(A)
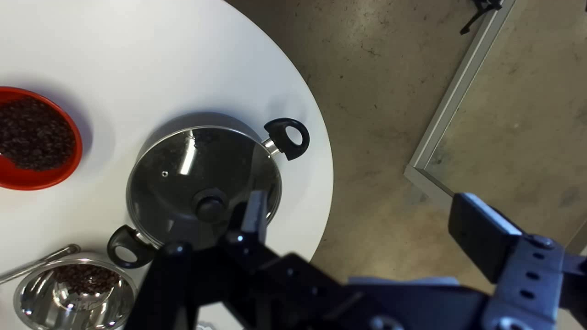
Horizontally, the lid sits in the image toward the left.
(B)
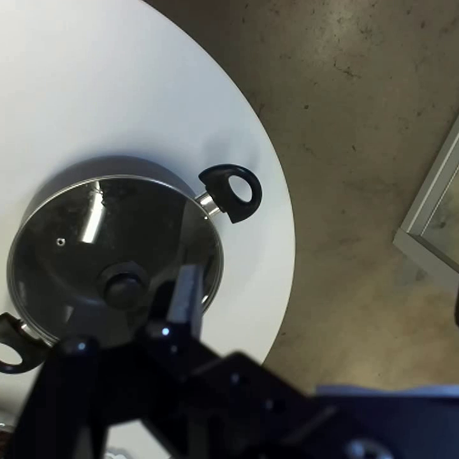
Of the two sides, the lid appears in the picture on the left.
